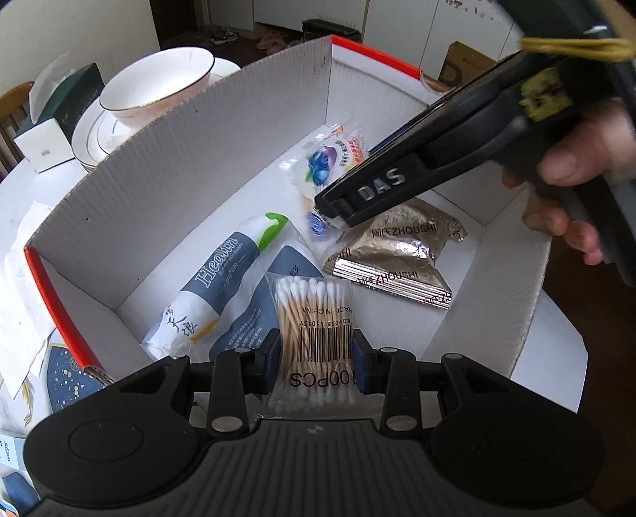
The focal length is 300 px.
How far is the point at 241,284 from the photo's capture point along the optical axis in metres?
0.157

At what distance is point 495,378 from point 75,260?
213 mm

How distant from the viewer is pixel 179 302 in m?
0.129

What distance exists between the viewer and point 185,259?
221mm

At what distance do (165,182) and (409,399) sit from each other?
18.5 centimetres

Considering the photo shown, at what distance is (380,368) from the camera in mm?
99

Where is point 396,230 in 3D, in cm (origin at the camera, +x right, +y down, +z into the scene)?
(5.6, -2.4, 19.9)

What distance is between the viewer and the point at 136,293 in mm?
204

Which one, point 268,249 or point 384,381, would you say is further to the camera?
point 268,249

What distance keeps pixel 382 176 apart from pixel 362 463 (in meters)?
0.091

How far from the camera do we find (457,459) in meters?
0.045

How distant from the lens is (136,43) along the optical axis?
731 mm

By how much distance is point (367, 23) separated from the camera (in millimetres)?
1341

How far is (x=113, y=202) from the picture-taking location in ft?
0.477

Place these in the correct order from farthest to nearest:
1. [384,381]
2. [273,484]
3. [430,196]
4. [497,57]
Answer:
1. [497,57]
2. [430,196]
3. [384,381]
4. [273,484]

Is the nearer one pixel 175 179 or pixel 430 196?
pixel 175 179

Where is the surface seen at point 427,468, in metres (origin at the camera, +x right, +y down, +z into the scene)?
(0.022, 0.039, 0.045)

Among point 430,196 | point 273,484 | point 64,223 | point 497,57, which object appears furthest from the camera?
point 497,57

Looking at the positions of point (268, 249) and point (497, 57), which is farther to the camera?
point (497, 57)

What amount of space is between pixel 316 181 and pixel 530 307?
16.0 cm

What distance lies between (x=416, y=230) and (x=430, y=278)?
0.116ft

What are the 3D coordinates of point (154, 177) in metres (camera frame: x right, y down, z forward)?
(-0.102, -0.055, 0.164)

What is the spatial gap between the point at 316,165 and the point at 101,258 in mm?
165
